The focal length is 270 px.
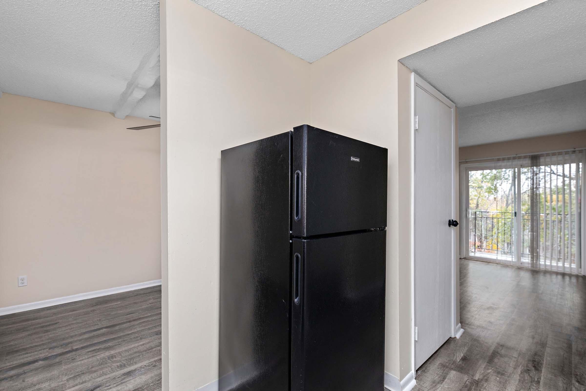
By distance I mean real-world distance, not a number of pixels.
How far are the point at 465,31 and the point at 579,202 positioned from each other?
5.10m

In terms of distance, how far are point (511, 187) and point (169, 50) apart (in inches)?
253

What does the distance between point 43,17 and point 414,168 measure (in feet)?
8.90

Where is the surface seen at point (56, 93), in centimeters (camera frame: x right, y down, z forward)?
(-270, -116, 314)

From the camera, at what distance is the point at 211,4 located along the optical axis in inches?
66.7

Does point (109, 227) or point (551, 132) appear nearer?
point (109, 227)

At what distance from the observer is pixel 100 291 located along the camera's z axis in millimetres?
3682

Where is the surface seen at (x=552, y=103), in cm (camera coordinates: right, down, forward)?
(317, -112, 335)

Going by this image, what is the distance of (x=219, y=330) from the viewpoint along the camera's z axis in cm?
176

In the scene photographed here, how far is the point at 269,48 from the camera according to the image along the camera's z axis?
2104 millimetres

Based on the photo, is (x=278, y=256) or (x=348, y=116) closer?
(x=278, y=256)

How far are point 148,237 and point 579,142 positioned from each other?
720cm

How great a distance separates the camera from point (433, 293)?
2.17 metres

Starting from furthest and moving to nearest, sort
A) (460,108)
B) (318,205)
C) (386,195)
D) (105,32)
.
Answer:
(460,108) → (105,32) → (386,195) → (318,205)

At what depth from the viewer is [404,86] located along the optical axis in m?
1.87

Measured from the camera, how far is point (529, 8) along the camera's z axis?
1340mm

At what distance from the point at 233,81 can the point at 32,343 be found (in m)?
2.91

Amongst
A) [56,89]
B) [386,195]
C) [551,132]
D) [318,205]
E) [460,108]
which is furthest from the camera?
[551,132]

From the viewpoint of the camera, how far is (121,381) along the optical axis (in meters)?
1.90

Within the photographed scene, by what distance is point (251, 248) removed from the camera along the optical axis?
1.51m

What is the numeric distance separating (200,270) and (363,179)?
3.70ft

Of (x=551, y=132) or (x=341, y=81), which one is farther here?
(x=551, y=132)

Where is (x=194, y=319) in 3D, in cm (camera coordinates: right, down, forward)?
(-60, 75, 166)
